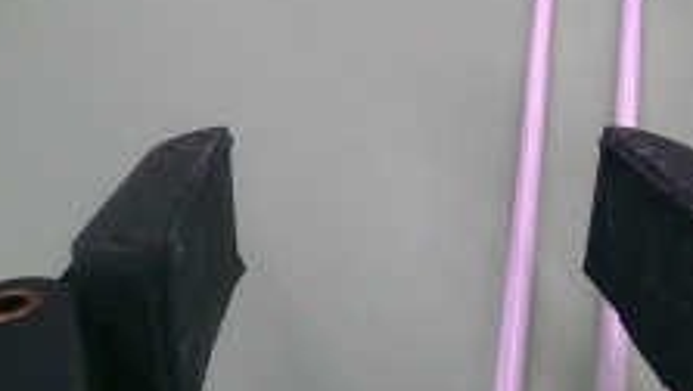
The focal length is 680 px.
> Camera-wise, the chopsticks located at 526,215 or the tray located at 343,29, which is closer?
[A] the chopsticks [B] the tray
[A] the chopsticks
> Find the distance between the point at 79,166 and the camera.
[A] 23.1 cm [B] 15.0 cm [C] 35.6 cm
[A] 23.1 cm
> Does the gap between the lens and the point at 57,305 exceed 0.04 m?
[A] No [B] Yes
[B] Yes
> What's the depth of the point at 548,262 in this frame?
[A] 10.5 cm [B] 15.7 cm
[B] 15.7 cm
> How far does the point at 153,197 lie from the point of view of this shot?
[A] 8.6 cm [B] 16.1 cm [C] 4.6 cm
[A] 8.6 cm
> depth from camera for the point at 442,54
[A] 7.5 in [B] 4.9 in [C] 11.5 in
[A] 7.5 in
